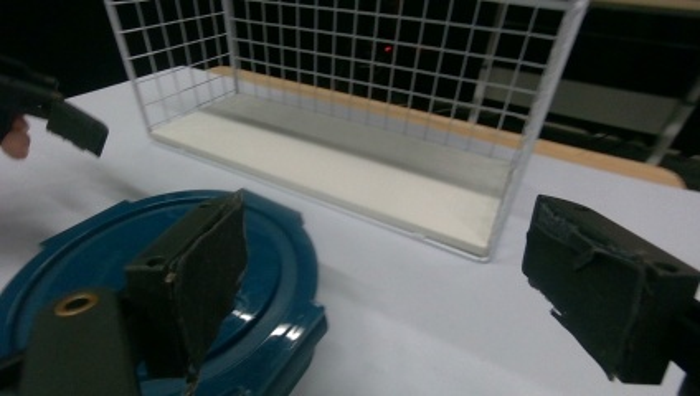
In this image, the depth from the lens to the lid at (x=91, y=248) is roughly 19.6 centimetres.
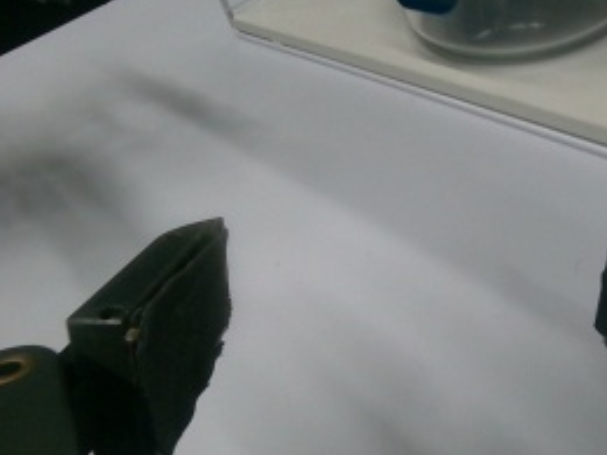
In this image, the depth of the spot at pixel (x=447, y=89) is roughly 25.8 centimetres.
